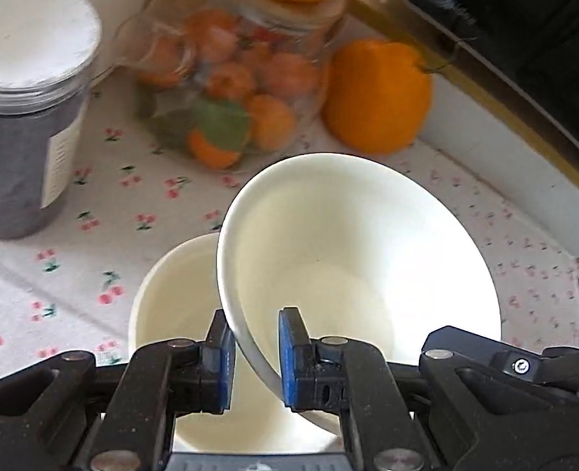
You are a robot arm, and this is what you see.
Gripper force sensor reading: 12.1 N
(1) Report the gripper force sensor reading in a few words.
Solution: 12.1 N
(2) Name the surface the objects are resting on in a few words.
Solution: A white floral-patterned cloth
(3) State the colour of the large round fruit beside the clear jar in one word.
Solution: Orange
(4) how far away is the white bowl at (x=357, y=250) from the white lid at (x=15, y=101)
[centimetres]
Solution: Best guess: 14.7 centimetres.
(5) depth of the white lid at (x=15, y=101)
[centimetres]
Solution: Roughly 14.7 centimetres.
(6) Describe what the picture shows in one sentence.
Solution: A black gripper holds a tilted cream-white bowl above another similar bowl on a floral cloth, with a clear jar of small orange fruits, a larger orange fruit and a grey container with a white top behind them.
